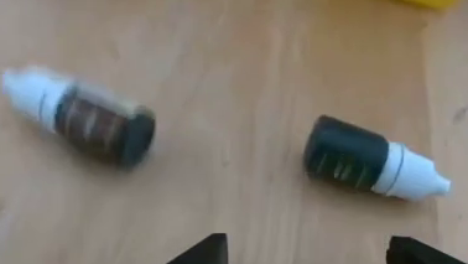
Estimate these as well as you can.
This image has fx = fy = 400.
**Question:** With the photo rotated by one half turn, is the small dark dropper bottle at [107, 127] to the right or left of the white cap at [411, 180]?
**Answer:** right

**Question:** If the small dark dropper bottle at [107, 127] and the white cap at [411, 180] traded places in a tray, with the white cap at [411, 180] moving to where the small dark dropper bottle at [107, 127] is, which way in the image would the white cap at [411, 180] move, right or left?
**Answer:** left

